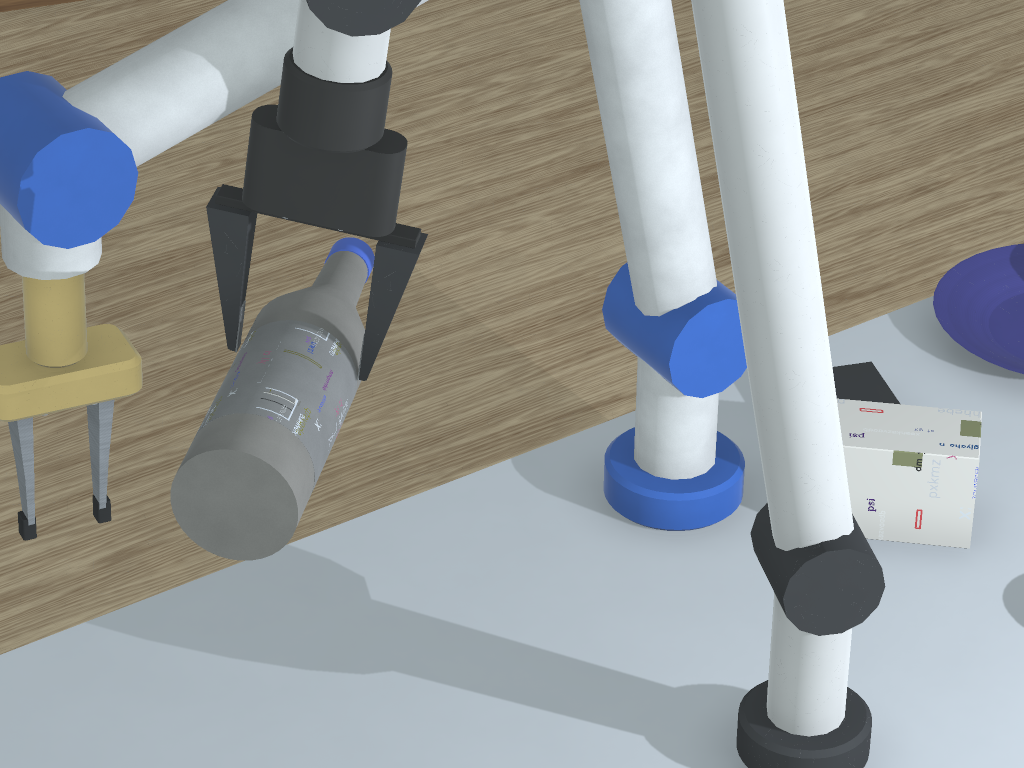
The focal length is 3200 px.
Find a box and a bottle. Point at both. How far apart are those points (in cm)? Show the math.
Box: pixel (911, 471), depth: about 240.3 cm
Bottle: pixel (276, 415), depth: about 186.1 cm
Offset across the image: about 43.9 cm
Depth offset = 240.3 - 186.1 = 54.2 cm
Straight-line distance = sqrt(offset across the image^2 + depth offset^2) = sqrt(43.9^2 + 54.2^2) = 69.7 cm
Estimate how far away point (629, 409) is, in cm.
384.7
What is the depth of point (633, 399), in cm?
386.5
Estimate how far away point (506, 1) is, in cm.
477.9
